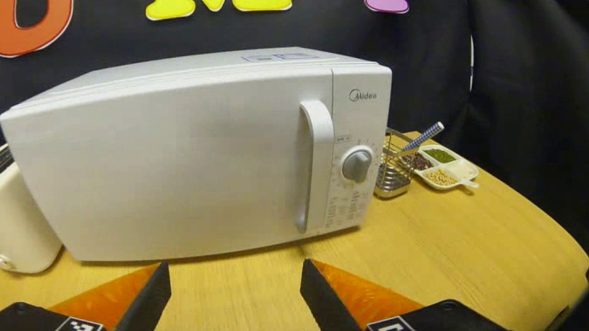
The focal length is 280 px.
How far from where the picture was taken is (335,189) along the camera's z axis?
0.309 meters

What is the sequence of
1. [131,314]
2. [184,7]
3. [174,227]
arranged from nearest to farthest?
[131,314] → [174,227] → [184,7]

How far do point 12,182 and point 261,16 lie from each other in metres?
0.620

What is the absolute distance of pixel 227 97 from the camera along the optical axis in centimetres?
21.0

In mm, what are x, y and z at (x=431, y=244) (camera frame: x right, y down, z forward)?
(202, 128, 345)

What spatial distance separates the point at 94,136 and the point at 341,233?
0.327 m

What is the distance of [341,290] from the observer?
4.53 inches

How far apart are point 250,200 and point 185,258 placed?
0.134 m

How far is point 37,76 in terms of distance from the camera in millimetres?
372

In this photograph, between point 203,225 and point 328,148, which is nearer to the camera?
point 328,148

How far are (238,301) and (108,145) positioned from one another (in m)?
0.224

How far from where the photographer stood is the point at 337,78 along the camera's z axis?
238 millimetres

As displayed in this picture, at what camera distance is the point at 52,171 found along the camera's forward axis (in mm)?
181

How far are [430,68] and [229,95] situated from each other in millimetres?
791

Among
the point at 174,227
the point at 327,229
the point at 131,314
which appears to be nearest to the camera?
the point at 131,314

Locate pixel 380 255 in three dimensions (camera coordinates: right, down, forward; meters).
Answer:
(0.117, 0.133, 0.331)

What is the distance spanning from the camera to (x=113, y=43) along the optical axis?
442 mm

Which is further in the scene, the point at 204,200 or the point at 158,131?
the point at 204,200

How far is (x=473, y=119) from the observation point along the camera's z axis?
846 mm

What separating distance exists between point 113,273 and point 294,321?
228 millimetres

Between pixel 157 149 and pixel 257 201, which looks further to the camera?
pixel 257 201

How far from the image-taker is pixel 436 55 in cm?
74.1

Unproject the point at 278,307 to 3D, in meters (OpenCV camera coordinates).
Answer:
(-0.009, 0.172, 0.256)
